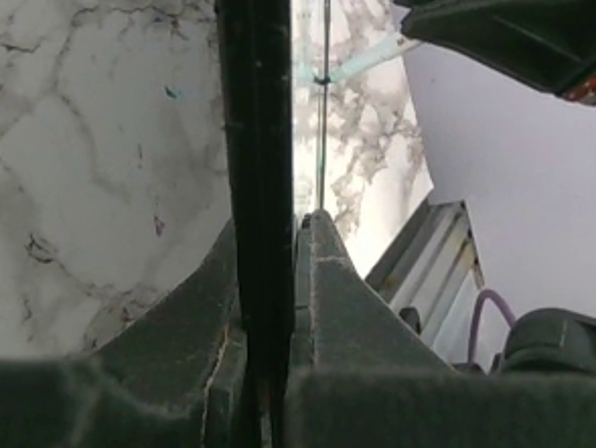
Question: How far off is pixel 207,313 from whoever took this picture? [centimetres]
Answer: 9.7 centimetres.

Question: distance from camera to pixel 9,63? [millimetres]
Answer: 261 millimetres.

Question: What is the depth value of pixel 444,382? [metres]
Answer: 0.035 metres.

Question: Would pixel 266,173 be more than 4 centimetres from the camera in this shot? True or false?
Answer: True.

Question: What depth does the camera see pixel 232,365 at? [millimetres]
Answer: 81 millimetres.

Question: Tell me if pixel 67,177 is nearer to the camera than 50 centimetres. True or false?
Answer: True.

